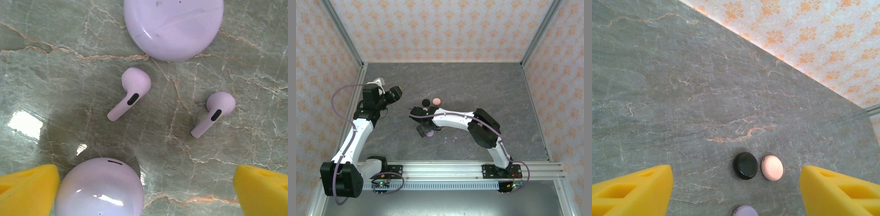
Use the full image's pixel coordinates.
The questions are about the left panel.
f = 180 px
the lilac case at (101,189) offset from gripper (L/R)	Left: 0.9 inches.
